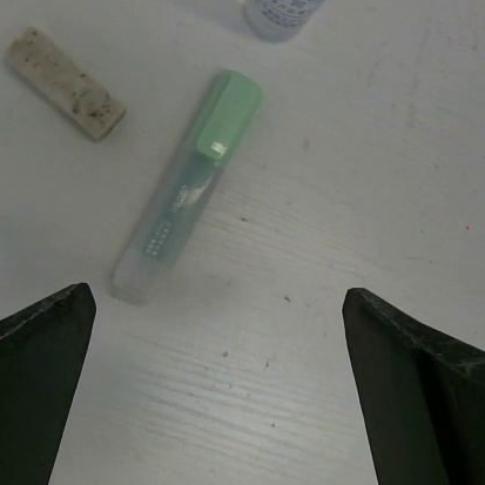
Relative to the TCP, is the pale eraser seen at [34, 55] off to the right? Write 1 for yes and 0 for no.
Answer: 0
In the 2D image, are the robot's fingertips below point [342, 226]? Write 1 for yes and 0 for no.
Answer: 1
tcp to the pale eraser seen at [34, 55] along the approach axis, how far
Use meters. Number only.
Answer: 0.111
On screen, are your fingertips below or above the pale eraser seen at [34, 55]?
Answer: below
